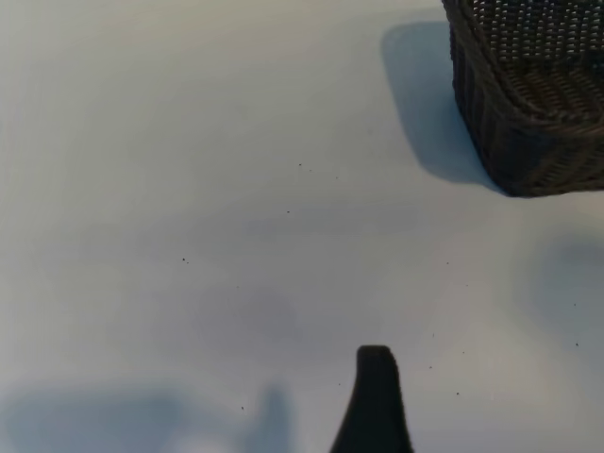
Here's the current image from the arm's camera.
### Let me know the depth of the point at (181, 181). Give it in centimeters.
35.6

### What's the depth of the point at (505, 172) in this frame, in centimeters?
34.5

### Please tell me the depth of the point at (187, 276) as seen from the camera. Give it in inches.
12.4

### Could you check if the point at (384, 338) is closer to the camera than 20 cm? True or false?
False

